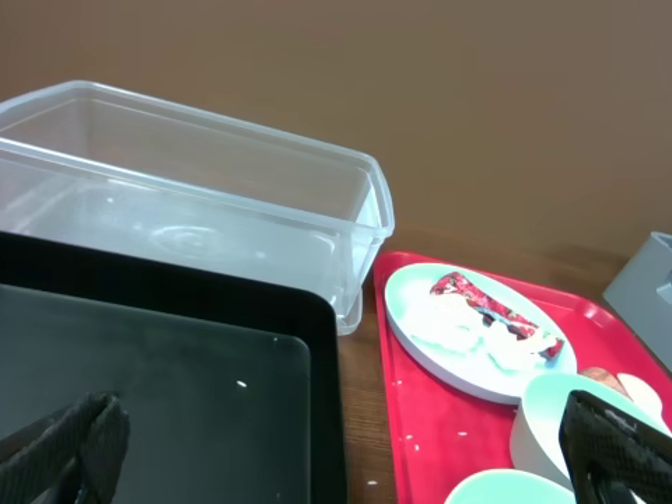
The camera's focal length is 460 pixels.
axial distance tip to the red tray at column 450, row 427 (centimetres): 16.8
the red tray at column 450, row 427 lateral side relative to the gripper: right
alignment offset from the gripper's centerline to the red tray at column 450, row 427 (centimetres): right: 7.7, down: 18.5
